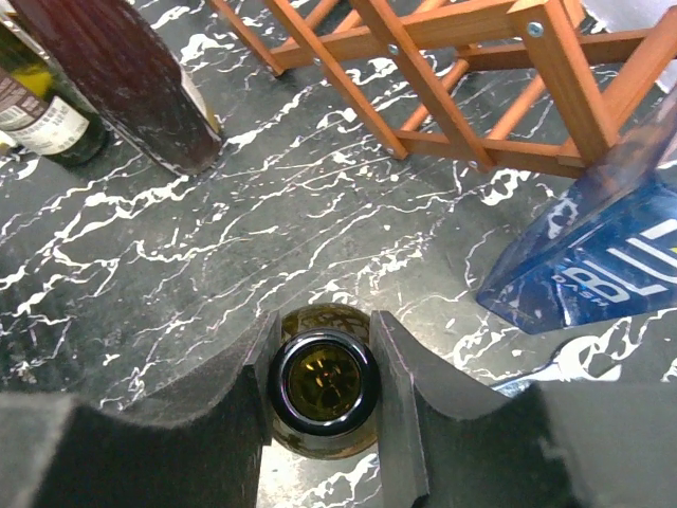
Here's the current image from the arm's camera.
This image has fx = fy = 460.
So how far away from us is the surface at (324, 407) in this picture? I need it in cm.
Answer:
It's about 11.6 cm away.
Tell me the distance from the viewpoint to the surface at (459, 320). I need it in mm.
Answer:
Maybe 399 mm.
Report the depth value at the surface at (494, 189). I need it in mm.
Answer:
Somewhere near 423 mm.
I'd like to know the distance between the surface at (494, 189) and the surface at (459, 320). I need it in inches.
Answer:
~4.9 in
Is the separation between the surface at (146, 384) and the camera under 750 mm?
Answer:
Yes.
